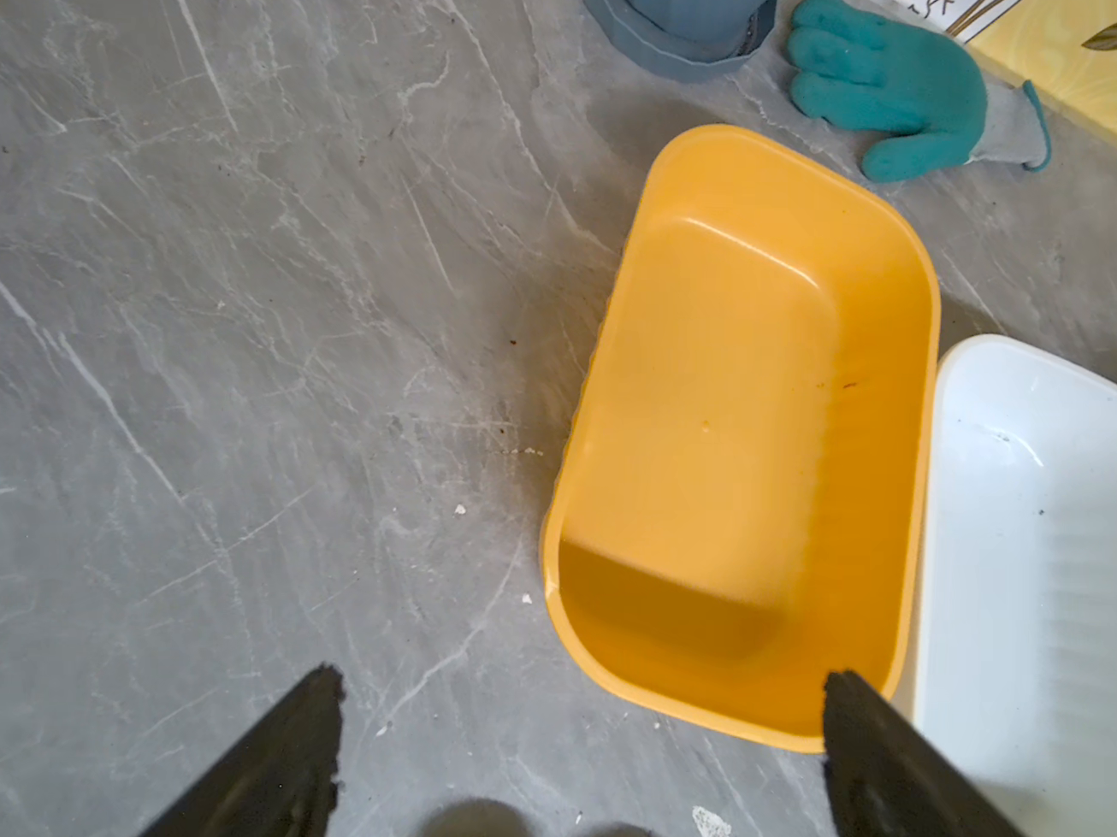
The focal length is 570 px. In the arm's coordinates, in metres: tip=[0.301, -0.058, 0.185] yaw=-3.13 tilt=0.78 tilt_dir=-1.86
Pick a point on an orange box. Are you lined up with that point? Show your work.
Orange box: pixel (895, 308)
Where the gripper would land, going straight down: (464, 603)
Error right in the picture ≈ 0.216 m
Error up in the picture ≈ 0.138 m
Picture right, in the arm's axes = (cos(yaw), sin(yaw)) = (cos(-3.13), sin(-3.13)) = (-1.000, -0.012)
Picture up, in the arm's axes = (-sin(yaw), cos(yaw)) = (0.012, -1.000)
Move = error right × picture right + error up × picture up = 0.216 × (-1.000, -0.012) + 0.138 × (0.012, -1.000) = (-0.214, -0.141) m
New position = tip + move = (0.301, -0.058) + (-0.214, -0.141) = (0.087, -0.199) m
Length of the move = √((-0.214)² + (-0.141)²) = 0.256 m
Lined up (within 0.02 m)? 0.256 ≥ 0.02, so no
